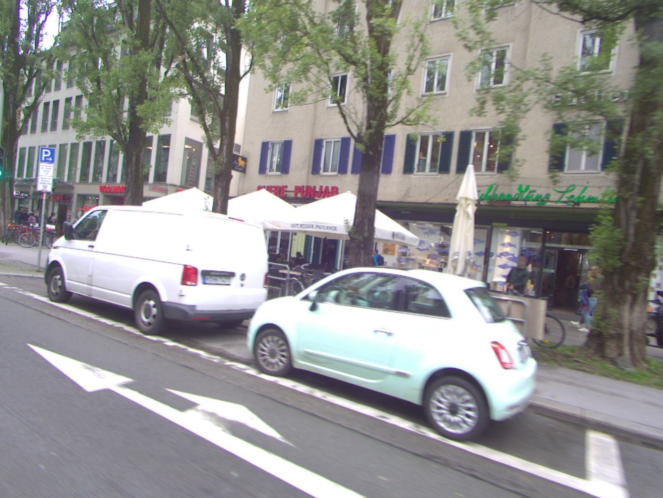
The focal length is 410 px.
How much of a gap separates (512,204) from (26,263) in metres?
16.4

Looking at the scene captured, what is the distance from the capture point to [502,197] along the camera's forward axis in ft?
45.6

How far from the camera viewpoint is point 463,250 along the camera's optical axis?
11281mm

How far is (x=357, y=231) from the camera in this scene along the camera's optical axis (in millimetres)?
10610

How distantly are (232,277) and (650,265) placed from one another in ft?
24.1

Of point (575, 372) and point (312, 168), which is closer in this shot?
point (575, 372)

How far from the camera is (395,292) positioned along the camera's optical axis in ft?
15.3

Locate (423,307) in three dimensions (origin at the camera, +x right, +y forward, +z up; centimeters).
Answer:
(95, 417, -57)

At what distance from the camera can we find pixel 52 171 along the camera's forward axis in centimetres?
1179

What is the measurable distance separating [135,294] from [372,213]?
603 centimetres

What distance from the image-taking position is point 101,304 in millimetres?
8378

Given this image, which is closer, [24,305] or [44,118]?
[24,305]

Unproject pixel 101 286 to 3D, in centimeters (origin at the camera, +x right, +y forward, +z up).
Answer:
(-391, 705, -61)

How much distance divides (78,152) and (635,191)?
1423 inches

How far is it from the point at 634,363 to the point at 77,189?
35.9 meters

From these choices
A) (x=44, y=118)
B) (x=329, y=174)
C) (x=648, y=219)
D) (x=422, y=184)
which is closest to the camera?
(x=648, y=219)

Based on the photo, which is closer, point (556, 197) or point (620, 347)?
point (620, 347)

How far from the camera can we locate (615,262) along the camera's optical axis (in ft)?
23.8

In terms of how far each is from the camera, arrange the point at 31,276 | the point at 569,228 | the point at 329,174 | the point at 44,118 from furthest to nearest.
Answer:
the point at 44,118 → the point at 329,174 → the point at 569,228 → the point at 31,276

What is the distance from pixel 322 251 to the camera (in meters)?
20.2

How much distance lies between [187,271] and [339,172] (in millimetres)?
13826

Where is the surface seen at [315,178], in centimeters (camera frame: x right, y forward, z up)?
(-73, 1976, 327)

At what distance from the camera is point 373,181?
416 inches
